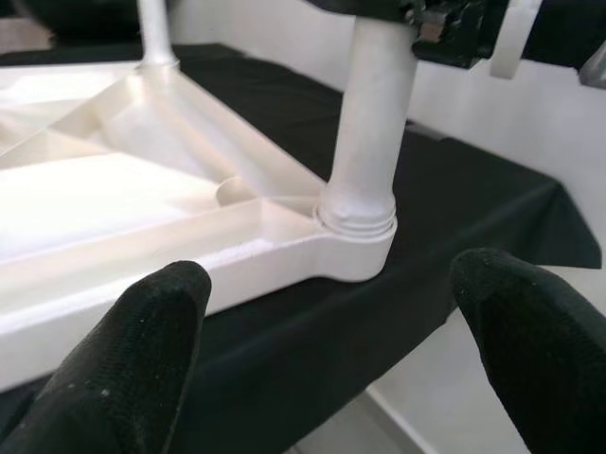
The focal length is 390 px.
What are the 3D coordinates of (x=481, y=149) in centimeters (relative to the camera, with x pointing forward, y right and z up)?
(50.9, 23.1, 10.0)

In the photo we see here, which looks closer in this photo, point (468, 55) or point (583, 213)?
point (468, 55)

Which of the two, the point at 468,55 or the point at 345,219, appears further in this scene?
the point at 345,219

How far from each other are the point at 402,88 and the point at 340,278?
12.3 cm

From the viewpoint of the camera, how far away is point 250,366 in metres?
0.21

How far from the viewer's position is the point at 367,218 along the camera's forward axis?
25.0 cm

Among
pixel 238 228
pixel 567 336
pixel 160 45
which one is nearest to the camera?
pixel 567 336

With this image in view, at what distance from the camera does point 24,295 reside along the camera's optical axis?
18.3cm

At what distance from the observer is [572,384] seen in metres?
0.06

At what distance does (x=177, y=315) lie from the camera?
0.08 m

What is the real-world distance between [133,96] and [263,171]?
7.66 inches

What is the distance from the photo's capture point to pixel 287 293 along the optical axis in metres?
0.25

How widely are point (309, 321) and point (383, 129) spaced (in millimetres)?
122

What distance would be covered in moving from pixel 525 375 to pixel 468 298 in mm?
22

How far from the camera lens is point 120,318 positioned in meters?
0.07

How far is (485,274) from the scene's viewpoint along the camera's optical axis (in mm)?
86

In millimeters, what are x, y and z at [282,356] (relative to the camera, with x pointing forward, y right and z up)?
(228, -14, -76)

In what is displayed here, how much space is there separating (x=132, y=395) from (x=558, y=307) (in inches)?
2.89

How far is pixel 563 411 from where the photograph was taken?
6.2cm

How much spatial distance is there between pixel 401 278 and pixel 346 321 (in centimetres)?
5.4

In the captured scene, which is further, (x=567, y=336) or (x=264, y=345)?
(x=264, y=345)

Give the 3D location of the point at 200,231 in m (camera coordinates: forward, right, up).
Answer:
(0.237, -0.064, -0.003)

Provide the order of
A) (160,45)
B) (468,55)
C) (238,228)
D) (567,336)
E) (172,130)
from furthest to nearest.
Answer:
(160,45) → (172,130) → (238,228) → (468,55) → (567,336)
